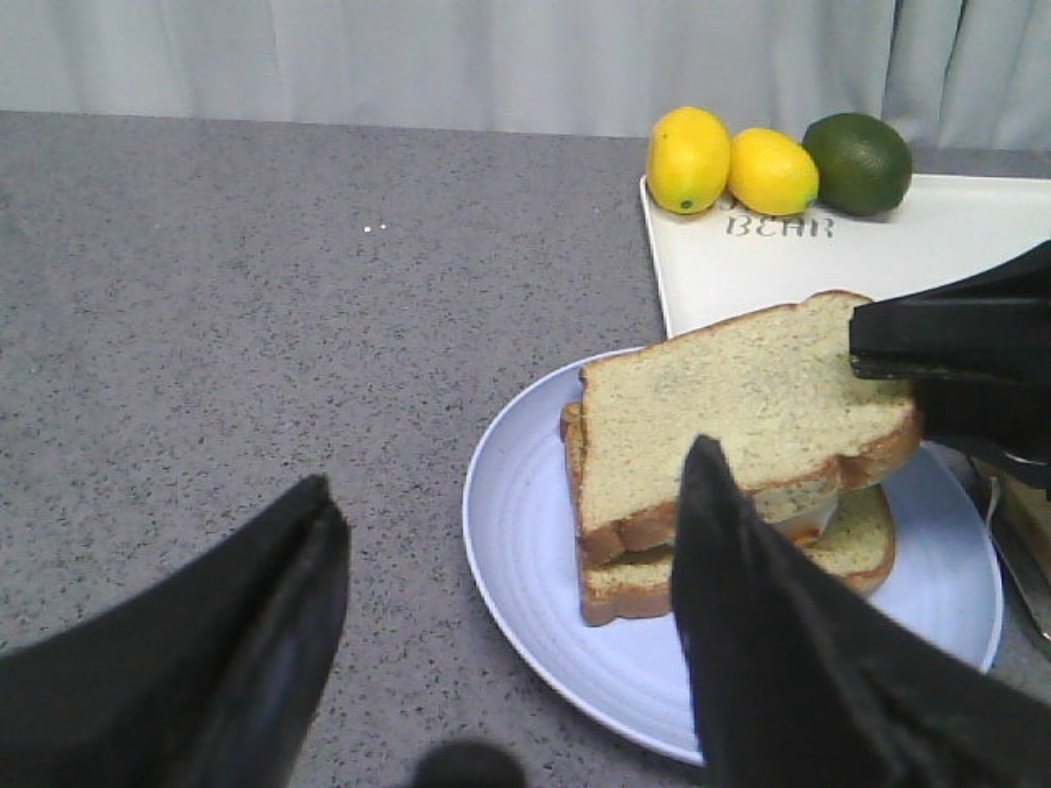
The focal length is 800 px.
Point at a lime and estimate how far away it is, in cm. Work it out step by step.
Position in the image: (856, 160)
Edges: (847, 114), (875, 215)
Size in the image = sqrt((875 - 847)^2 + (215 - 114)^2) = 105 px
Physical size ≈ 7.8 cm
Depth = focal length * physical size / size in the image = 800 * 7.8 / 105 = 59.4 cm
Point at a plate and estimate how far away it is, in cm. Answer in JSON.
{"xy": [527, 527], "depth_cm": 36.9}
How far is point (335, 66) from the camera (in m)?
0.69
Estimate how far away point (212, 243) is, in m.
0.56
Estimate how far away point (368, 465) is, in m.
0.41
